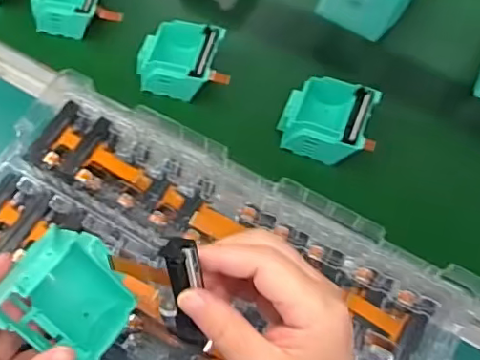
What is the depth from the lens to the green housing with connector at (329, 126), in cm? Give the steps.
Edge pixels: (278, 120), (369, 120)
Real span parallel to the image plane ≈ 9.0 cm
Span in the image = 369 − 278 = 91 px
Focal length ≈ 550 px
Depth = focal length × real span ÷ span in the image = 550 × 9.0 ÷ 91 = 54.4 cm
